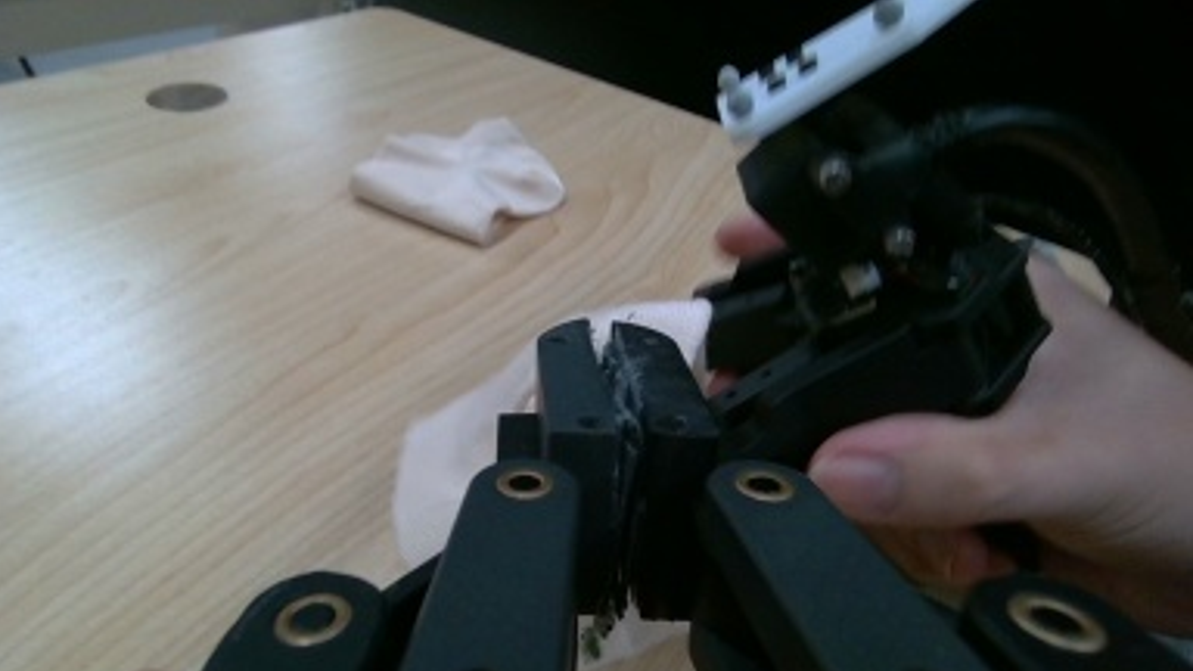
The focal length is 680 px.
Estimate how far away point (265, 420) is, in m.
0.238
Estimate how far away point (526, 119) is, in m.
0.459
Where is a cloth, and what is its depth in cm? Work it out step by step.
Pixel: (464, 181)
Edges: (370, 202), (550, 170)
Span in the image = √((550 − 370)² + (202 − 170)²) = 183 px
Physical span ≈ 10.1 cm
Distance from the camera = focal length × physical span / span in the image = 680 × 10.1 / 183 = 37.5 cm
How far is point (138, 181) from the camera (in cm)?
35.0
